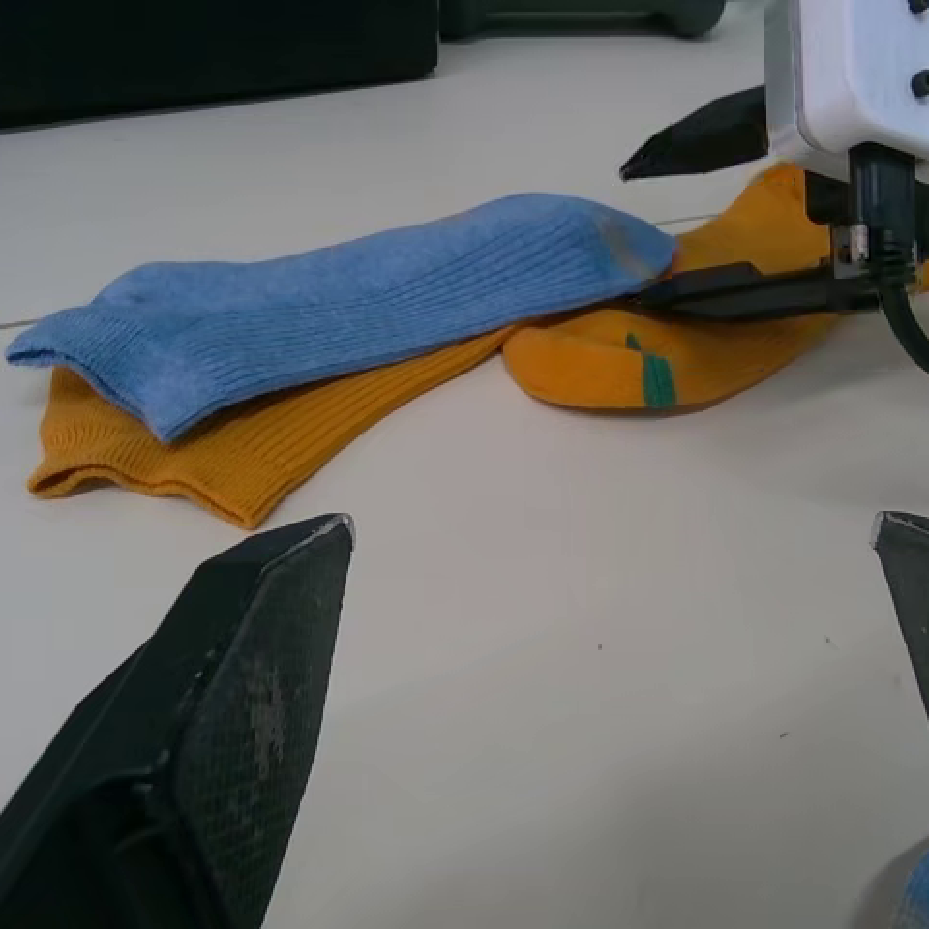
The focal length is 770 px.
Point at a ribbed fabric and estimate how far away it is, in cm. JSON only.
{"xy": [252, 453], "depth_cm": 21.7}
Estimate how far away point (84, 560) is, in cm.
19.4
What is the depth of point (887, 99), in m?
0.162
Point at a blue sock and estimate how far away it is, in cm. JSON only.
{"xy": [180, 343], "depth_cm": 23.2}
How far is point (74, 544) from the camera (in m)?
0.197
